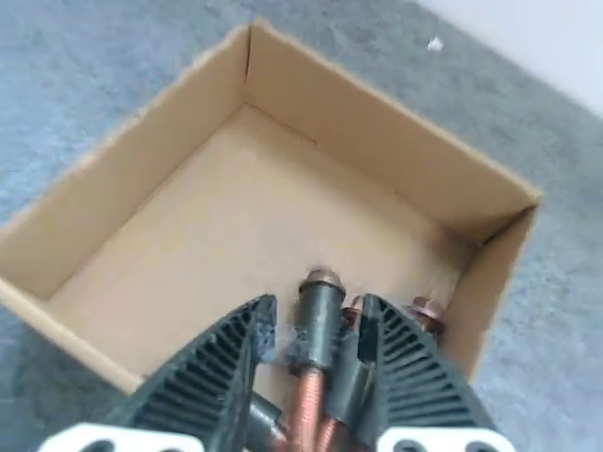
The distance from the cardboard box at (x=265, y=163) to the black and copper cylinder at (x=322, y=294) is 0.084 metres.
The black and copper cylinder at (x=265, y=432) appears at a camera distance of 0.156 metres.
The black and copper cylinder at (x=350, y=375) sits 0.168 metres from the camera.
